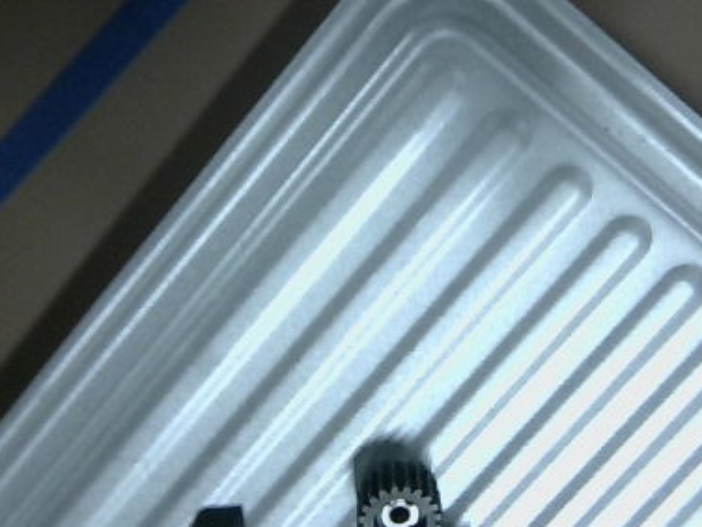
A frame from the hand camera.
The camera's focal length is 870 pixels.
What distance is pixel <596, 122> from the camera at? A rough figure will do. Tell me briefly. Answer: Pixel <596, 122> sits about 0.20 m away.
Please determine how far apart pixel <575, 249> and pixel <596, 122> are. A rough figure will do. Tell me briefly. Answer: Approximately 0.03 m.
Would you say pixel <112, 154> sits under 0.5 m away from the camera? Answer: yes
